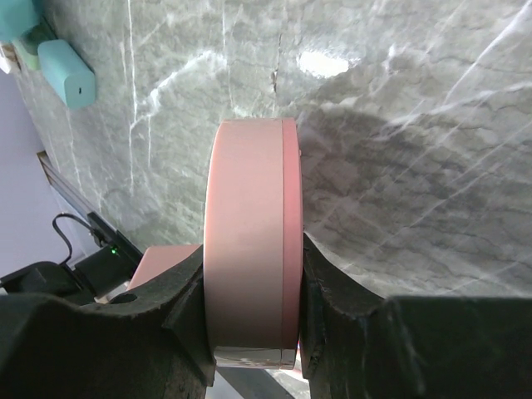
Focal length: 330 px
<question>After a horizontal flip of the image, would the pink disc sit on the right side of the pink block near (161, 262)?</question>
<answer>No</answer>
<question>If a divider were set up midway between the pink block near (161, 262) and the pink disc, which compartment would the pink disc end up in, from the camera's view: right or left?</question>
<answer>Right</answer>
<question>Of the statements the pink block near (161, 262) is nearer or the pink disc is nearer, regarding closeness to the lens, which one holds?</question>
<answer>The pink disc is nearer</answer>
<question>Suppose a laser rangefinder on the camera measures both. Which reflection returns later, the pink disc or the pink block near (161, 262)?</question>
<answer>The pink block</answer>
